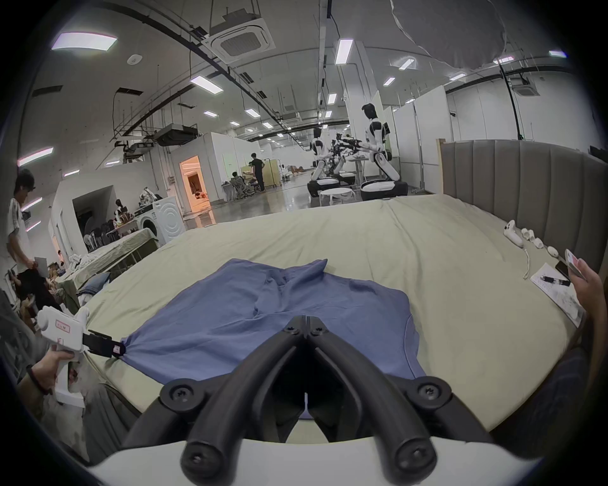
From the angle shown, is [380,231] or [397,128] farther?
[397,128]

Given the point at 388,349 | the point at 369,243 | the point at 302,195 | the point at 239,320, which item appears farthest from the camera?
the point at 302,195

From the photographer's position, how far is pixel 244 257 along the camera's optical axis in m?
0.59

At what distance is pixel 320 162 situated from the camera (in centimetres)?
370.8

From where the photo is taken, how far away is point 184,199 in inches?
267.41

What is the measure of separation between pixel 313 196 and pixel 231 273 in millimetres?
3748

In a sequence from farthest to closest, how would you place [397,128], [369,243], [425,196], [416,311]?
[397,128]
[425,196]
[369,243]
[416,311]

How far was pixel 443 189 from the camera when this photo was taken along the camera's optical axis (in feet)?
3.06

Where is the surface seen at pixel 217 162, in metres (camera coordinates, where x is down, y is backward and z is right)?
(-3.300, -6.338, -3.514)

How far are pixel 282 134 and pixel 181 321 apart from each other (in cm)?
858.2

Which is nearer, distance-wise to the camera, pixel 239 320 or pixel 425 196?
pixel 239 320

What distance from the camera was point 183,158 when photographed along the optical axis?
616.5cm

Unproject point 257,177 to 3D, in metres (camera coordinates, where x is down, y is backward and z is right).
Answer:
(-2.736, -7.063, -1.925)

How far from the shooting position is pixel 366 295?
0.32m

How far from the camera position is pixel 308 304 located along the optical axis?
33.6 centimetres

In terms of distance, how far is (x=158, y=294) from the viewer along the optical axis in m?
0.45

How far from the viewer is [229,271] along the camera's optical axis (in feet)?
1.66

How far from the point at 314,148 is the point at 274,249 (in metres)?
3.64

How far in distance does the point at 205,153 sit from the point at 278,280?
26.052ft

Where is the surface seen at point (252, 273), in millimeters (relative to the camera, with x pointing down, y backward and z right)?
(82, -472, -140)

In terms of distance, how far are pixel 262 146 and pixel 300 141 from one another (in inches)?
68.84

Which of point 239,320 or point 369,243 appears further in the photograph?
point 369,243

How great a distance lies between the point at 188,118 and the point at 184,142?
58.50 inches
